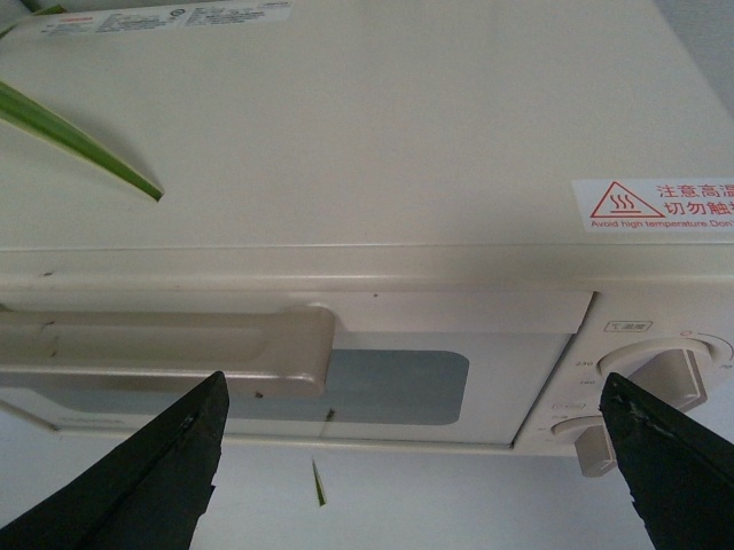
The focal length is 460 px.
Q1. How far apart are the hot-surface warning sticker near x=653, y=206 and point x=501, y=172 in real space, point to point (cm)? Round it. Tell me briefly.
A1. Point x=501, y=172 lies at a distance from the hot-surface warning sticker near x=653, y=206 of about 5 cm.

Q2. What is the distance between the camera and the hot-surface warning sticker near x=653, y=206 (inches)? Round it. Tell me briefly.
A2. The camera is separated from the hot-surface warning sticker near x=653, y=206 by 5 in.

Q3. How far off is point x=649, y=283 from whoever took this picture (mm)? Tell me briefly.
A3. Relative to the camera, point x=649, y=283 sits at a depth of 123 mm.

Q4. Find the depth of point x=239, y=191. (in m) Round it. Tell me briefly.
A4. The depth of point x=239, y=191 is 0.15 m.

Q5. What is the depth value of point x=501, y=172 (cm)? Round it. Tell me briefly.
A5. Point x=501, y=172 lies at roughly 15 cm from the camera.

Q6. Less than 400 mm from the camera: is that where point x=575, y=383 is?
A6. Yes

